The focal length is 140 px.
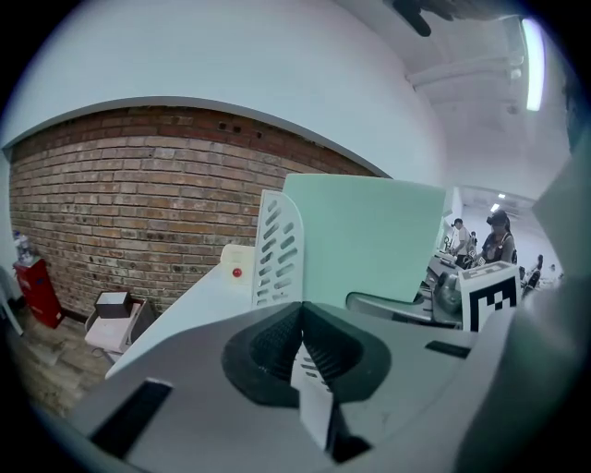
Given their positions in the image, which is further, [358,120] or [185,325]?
[358,120]

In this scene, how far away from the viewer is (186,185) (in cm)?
53.9

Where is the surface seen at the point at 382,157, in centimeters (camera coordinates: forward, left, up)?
(86.4, -62.4, 57.6)

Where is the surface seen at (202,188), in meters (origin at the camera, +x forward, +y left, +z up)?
(0.580, 0.465, 0.224)

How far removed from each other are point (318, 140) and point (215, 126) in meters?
0.54

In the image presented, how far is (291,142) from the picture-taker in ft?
2.31

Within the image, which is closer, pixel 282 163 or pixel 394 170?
pixel 282 163

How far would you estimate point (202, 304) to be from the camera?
309 mm

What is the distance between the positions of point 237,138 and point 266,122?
0.532 feet

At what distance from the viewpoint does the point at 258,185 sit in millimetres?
697

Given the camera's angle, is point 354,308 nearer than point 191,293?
Yes

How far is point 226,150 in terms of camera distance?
578 millimetres

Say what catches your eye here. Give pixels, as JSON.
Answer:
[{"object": "file holder", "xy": [274, 250]}, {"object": "folder", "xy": [368, 236]}]

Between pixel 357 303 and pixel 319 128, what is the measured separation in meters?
0.79

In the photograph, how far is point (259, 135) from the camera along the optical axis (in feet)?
2.04

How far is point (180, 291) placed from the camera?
2.101 ft

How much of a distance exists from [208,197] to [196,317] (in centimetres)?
55.0

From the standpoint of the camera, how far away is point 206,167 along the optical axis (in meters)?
0.56
